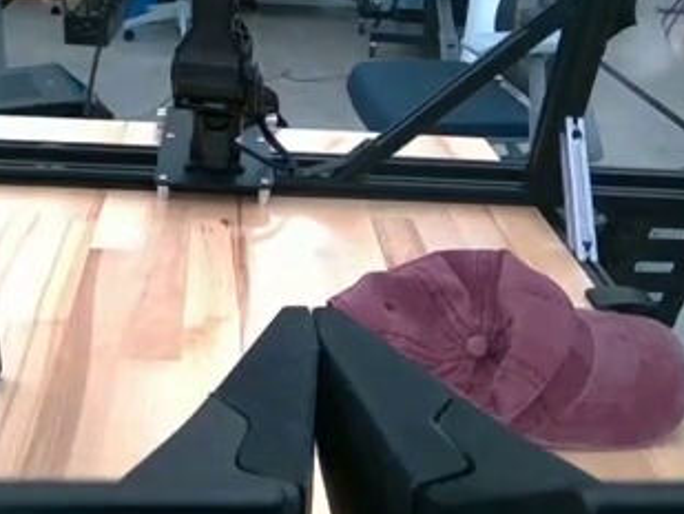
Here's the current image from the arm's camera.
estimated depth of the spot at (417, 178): 842 millimeters
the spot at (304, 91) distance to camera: 3538 millimeters
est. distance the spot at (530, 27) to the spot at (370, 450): 736 millimeters
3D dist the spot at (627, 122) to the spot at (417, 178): 2980 millimeters
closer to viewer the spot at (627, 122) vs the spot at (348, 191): the spot at (348, 191)
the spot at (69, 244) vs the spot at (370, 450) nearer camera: the spot at (370, 450)
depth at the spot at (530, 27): 741 millimeters
